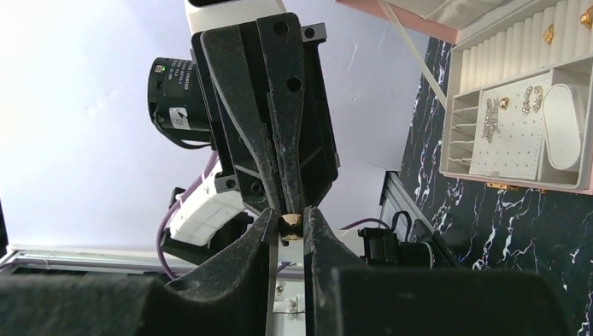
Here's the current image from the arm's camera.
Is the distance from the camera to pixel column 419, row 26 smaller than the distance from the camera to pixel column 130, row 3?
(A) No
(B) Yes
B
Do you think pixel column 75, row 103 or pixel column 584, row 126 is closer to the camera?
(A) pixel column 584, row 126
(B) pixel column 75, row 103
A
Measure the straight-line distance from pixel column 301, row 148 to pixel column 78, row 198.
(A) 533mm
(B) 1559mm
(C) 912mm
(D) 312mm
C
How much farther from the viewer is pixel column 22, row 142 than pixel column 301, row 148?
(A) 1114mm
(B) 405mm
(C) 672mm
C
